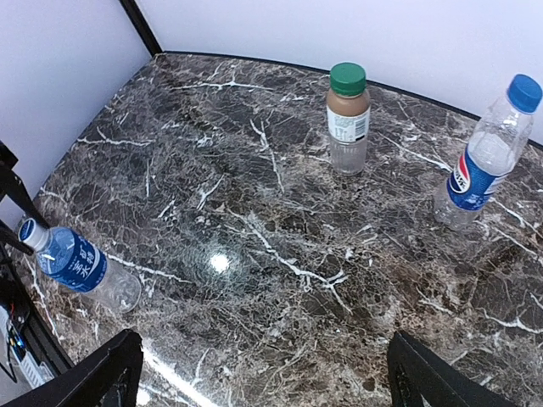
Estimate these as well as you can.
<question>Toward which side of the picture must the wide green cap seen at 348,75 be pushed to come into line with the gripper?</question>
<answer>Left</answer>
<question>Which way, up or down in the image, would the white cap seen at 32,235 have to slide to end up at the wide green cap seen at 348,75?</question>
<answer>Up</answer>
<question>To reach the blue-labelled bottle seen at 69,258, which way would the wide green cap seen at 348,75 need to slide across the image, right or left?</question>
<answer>Left</answer>
